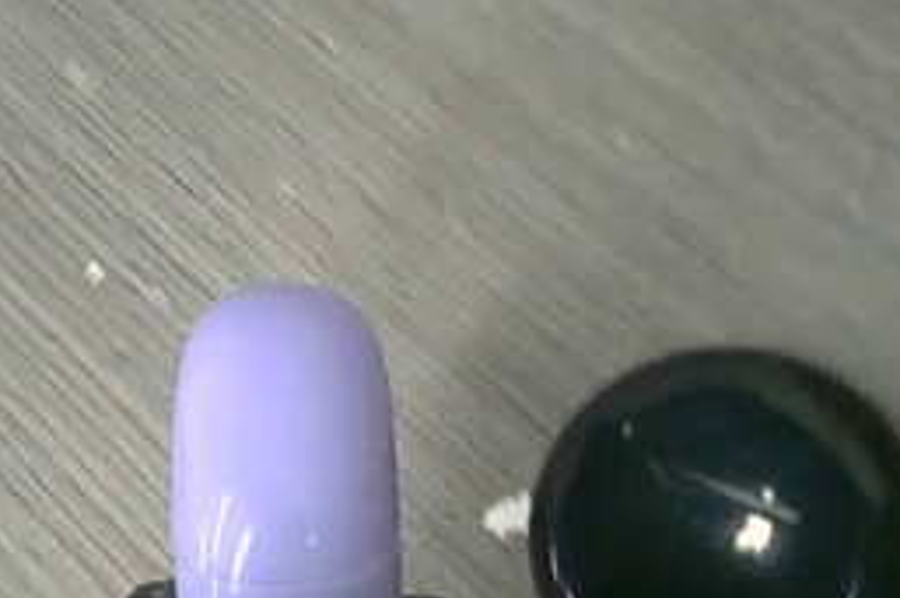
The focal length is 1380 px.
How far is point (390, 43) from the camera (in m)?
0.207
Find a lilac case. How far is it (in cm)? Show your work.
Position in the image: (281, 438)
Opposite edges: (173, 539), (397, 531)
Apparent span = sqrt((397 - 173)^2 + (539 - 531)^2) = 224 px
Actual span ≈ 1.9 cm
Depth = focal length * actual span / apparent span = 1380 * 1.9 / 224 = 11.7 cm
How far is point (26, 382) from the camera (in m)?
0.232
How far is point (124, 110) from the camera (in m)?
0.226
